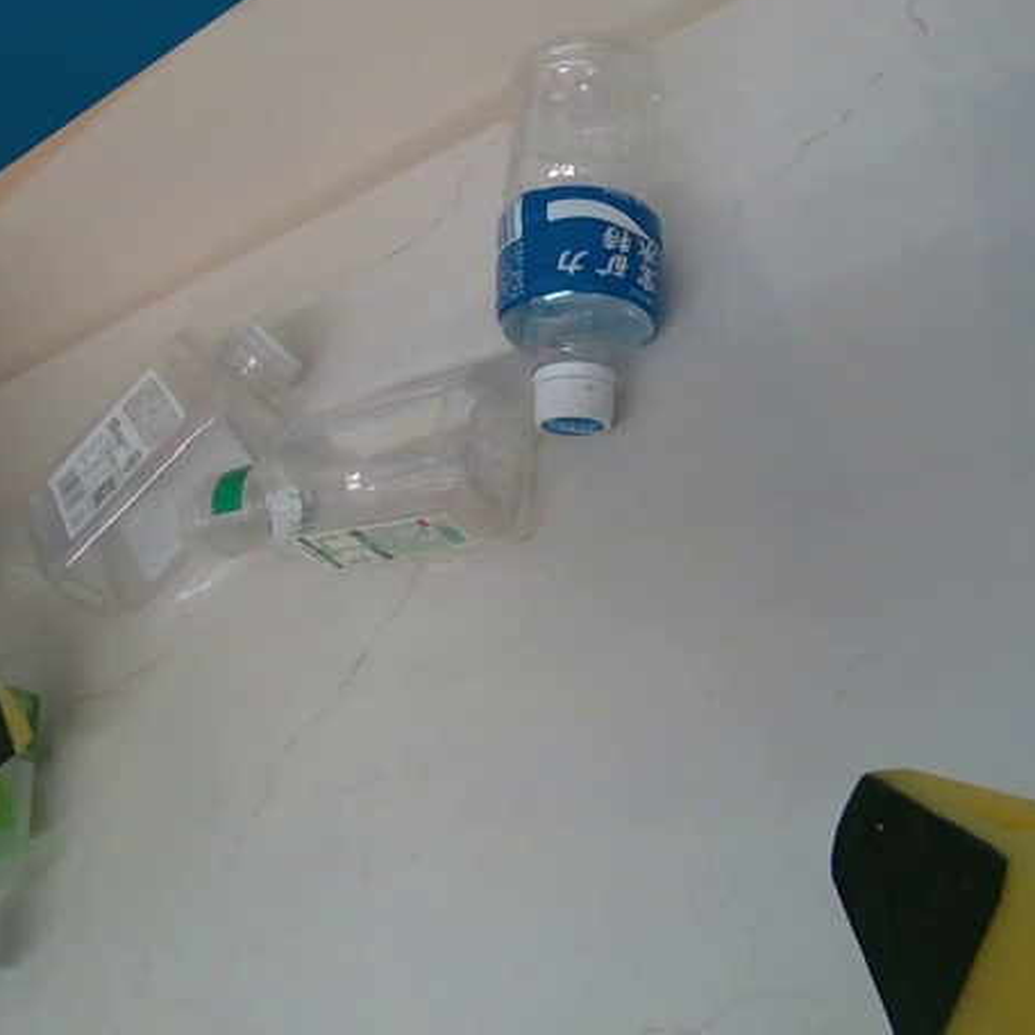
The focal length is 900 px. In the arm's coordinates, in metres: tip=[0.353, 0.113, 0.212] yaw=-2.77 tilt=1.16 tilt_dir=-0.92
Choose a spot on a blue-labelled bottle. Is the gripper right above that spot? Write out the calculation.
Blue-labelled bottle: pixel (582, 241)
Where the gripper would land: (812, 991)
Error right in the picture: about -0.009 m
Error up in the picture: about 0.241 m
Picture right, in the arm's axes = (cos(yaw), sin(yaw)) = (cos(-2.77), sin(-2.77)) = (-0.932, -0.363)
Picture up, in the arm's axes = (-sin(yaw), cos(yaw)) = (0.363, -0.932)
Move = error right * picture right + error up * picture up = -0.009 * (-0.932, -0.363) + 0.241 * (0.363, -0.932) = (0.096, -0.221) m
New position = tip + move = (0.353, 0.113) + (0.096, -0.221) = (0.449, -0.108) m
Distance to move = sqrt(0.096^2 + (-0.221)^2) = 0.241 m
Lined up (within 0.02 m)? 0.241 >= 0.02, so no
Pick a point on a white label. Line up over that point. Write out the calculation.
White label: pixel (148, 416)
Where the gripper would land: (812, 991)
Error right in the picture: about -0.245 m
Error up in the picture: about 0.266 m
Picture right, in the arm's axes = (cos(yaw), sin(yaw)) = (cos(-2.77), sin(-2.77)) = (-0.932, -0.363)
Picture up, in the arm's axes = (-sin(yaw), cos(yaw)) = (0.363, -0.932)
Move = error right * picture right + error up * picture up = -0.245 * (-0.932, -0.363) + 0.266 * (0.363, -0.932) = (0.325, -0.159) m
New position = tip + move = (0.353, 0.113) + (0.325, -0.159) = (0.678, -0.046) m
Distance to move = sqrt(0.325^2 + (-0.159)^2) = 0.362 m
Lined up before moving (within 0.02 m)? 0.362 >= 0.02, so no
